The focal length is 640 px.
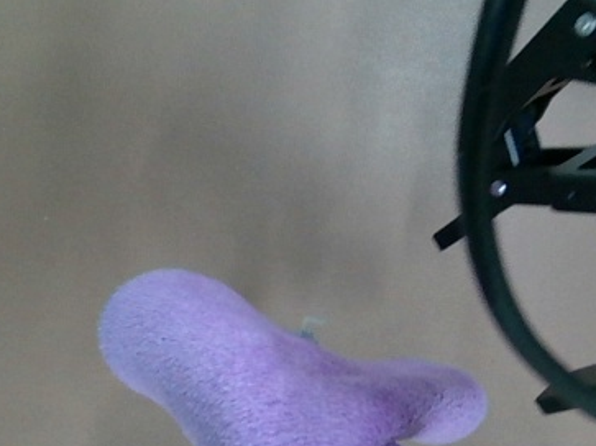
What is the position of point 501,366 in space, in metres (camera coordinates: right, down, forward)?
(0.146, 0.103, 0.438)

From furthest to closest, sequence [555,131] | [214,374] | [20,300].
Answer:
1. [555,131]
2. [20,300]
3. [214,374]

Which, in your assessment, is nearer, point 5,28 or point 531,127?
point 531,127

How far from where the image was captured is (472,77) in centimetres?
13.6

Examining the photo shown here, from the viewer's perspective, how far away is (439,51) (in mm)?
487

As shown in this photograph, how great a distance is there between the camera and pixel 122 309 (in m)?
0.166

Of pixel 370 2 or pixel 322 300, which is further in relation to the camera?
pixel 370 2

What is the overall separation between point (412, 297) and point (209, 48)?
234 mm

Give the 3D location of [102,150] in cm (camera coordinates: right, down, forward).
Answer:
(-13.7, -5.0, 46.7)

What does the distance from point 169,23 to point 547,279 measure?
334 mm

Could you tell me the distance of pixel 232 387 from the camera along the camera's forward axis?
0.149 m

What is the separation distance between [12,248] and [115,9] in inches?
7.39

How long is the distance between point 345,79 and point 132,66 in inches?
6.07

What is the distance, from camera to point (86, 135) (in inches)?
18.46

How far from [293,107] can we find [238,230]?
99 mm

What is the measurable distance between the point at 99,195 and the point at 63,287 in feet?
0.224

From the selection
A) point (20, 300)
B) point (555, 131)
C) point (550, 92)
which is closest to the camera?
point (550, 92)

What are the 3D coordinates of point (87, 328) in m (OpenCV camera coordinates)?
(-0.143, 0.073, 0.441)

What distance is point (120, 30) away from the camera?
1.593ft

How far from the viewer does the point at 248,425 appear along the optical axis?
0.143 meters

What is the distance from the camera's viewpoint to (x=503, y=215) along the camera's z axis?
18.19 inches

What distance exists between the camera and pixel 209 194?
462mm

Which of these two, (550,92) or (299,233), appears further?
(299,233)
